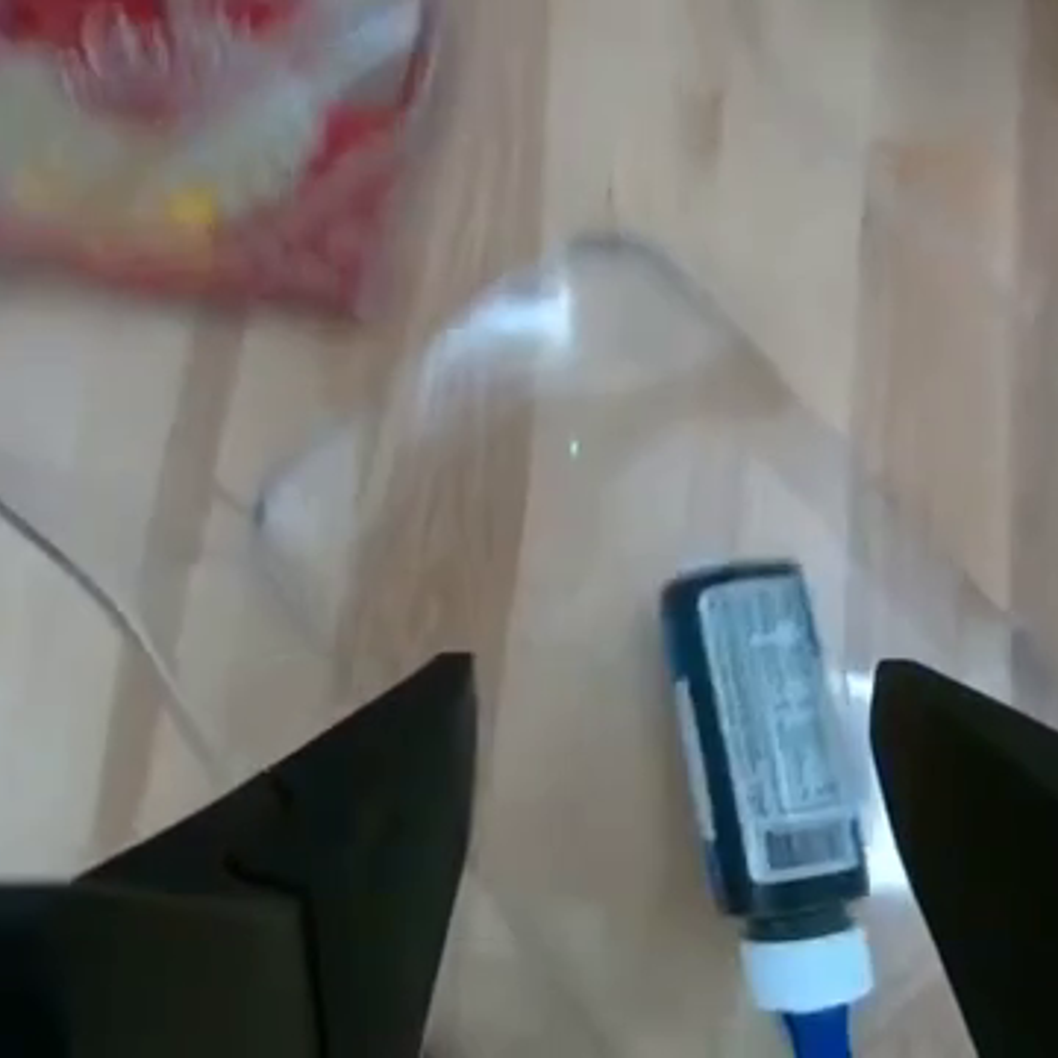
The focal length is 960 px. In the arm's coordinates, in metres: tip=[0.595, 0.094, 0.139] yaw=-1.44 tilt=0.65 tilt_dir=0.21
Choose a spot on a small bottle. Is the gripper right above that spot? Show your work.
Small bottle: pixel (765, 747)
Going straight down, the gripper lands at: (665, 766)
Gap right in the picture ≈ 0.020 m
Gap up in the picture ≈ 0.001 m
Picture right, in the arm's axes = (cos(yaw), sin(yaw)) = (cos(-1.44), sin(-1.44)) = (0.130, -0.991)
Picture up, in the arm's axes = (-sin(yaw), cos(yaw)) = (0.991, 0.130)
Move = gap right × picture right + gap up × picture up = 0.020 × (0.130, -0.991) + 0.001 × (0.991, 0.130) = (0.004, -0.020) m
Goal = tip + move = (0.595, 0.094) + (0.004, -0.020) = (0.599, 0.074) m
Length of the move = √(0.004² + (-0.020)²) = 0.02040 m
Lined up (within 0.02 m)? 0.02040 ≥ 0.02, so no
